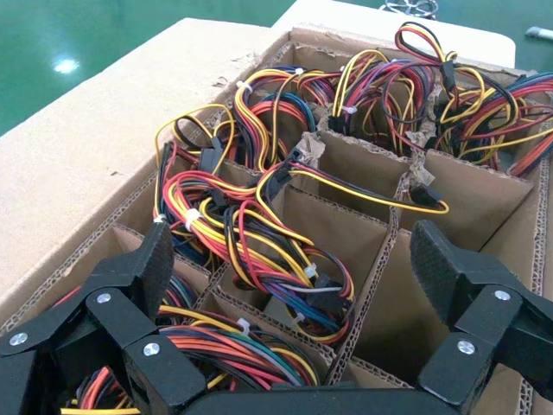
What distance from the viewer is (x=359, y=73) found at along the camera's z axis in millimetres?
328

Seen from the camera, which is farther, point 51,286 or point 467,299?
point 51,286

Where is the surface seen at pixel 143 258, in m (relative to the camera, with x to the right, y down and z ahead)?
(-0.045, 0.017, 0.126)

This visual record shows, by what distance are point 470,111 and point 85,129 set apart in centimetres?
28.3

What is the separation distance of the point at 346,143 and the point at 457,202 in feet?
0.336

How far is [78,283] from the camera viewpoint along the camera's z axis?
223 mm

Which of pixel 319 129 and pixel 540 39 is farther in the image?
pixel 540 39

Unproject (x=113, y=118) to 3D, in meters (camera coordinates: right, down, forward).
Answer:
(-0.131, -0.072, 0.299)

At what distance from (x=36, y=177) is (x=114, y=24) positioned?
8.252 ft

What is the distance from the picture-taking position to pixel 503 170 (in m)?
0.348

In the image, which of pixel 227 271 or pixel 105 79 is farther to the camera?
pixel 105 79

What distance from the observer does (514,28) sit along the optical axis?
224.7cm

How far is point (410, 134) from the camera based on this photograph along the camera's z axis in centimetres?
31.3

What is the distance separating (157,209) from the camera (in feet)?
0.771

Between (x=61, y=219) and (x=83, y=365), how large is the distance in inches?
6.16

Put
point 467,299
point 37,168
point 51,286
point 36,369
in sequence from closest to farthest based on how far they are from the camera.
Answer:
point 36,369 < point 467,299 < point 51,286 < point 37,168

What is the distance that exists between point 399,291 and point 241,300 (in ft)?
0.453

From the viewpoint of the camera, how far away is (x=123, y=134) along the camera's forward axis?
11.15 inches

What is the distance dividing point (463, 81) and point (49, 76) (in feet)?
7.480

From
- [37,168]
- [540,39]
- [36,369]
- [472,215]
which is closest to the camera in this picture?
[36,369]

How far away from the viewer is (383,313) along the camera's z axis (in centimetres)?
30.9

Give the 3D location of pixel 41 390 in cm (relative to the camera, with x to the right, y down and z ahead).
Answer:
(-5.4, 4.2, 8.4)

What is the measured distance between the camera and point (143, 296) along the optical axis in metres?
0.118
